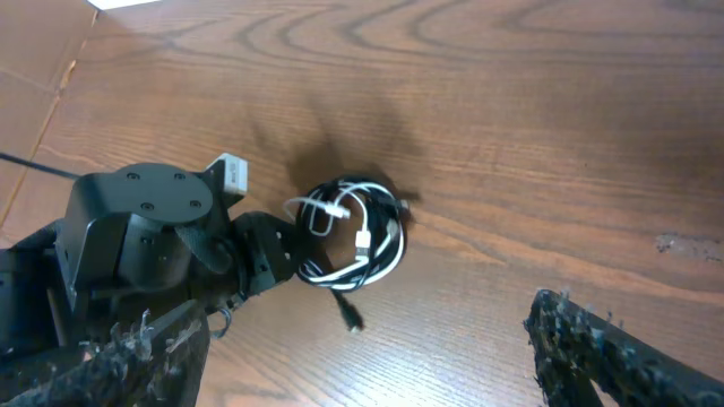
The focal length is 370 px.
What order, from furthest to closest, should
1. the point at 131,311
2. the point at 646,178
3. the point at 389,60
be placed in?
1. the point at 389,60
2. the point at 646,178
3. the point at 131,311

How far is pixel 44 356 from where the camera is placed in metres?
0.187

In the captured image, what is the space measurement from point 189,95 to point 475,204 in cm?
48.4

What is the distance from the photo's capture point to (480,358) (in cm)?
30.3

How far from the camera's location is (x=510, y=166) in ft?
1.097

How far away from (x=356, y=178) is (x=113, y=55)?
66.7cm

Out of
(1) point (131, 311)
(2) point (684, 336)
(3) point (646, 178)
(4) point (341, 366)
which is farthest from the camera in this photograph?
(4) point (341, 366)

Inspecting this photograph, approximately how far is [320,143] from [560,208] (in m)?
0.264

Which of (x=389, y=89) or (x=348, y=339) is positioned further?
(x=389, y=89)

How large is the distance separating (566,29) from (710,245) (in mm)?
220

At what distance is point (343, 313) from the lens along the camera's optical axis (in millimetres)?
368

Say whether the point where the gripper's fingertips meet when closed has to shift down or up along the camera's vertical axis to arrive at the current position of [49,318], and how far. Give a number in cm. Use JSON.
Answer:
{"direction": "down", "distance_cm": 3.0}

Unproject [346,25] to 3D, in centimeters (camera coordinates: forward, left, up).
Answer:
(47.4, 1.5, 22.9)

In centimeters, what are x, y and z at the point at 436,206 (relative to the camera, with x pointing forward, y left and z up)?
(35.6, -7.5, -0.4)

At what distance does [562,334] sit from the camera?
0.270 ft

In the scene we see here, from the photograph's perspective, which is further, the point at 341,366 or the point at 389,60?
the point at 389,60

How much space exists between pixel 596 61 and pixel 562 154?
0.092m

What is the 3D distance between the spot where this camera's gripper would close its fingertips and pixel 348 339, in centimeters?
28.2

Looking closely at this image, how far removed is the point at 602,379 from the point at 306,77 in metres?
0.471

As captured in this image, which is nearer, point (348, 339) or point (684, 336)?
point (684, 336)

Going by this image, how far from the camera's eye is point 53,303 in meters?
0.213

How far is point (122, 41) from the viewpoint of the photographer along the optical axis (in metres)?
0.739

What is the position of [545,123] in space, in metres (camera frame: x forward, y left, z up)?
(0.331, -0.170, 0.071)

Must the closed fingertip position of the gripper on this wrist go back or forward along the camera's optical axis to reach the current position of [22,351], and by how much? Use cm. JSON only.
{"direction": "forward", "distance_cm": 8.5}

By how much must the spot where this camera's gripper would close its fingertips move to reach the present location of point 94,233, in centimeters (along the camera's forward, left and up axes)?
(8.8, 13.3, 1.9)

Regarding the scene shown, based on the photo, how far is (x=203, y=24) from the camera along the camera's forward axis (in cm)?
62.5

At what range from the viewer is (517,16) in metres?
0.372
